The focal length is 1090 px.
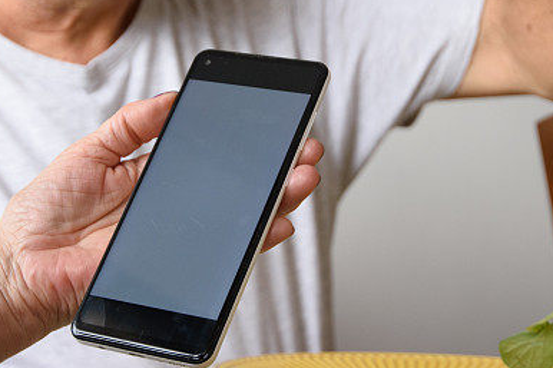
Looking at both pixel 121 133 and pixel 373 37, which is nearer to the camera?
pixel 121 133

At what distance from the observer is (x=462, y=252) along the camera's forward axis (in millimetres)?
2231

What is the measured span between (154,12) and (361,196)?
0.80m

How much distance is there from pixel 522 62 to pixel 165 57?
456mm

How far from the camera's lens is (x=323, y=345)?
146 cm

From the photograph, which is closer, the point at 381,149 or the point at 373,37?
the point at 373,37

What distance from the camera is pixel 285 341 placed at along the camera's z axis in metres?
1.43

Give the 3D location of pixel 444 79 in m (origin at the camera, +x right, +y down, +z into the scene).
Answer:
(0.23, -0.14, 1.48)

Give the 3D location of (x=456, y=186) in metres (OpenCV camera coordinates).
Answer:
(0.37, 0.01, 2.21)

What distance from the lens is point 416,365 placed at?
2.87 feet

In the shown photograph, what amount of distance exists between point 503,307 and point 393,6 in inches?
39.5

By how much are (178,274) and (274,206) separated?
8 centimetres

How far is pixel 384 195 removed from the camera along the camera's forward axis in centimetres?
212

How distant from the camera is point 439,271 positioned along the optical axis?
2.20 meters

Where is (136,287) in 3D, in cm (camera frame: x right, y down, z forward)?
(-9, 7, 73)

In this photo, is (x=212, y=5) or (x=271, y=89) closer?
(x=271, y=89)

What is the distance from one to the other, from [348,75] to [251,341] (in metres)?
0.38

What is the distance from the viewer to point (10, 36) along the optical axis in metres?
1.37

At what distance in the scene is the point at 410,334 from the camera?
2165 mm

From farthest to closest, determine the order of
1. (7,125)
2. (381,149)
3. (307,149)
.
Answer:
1. (381,149)
2. (7,125)
3. (307,149)

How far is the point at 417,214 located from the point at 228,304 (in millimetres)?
1500

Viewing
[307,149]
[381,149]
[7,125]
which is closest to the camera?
[307,149]

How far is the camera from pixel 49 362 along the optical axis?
1276mm
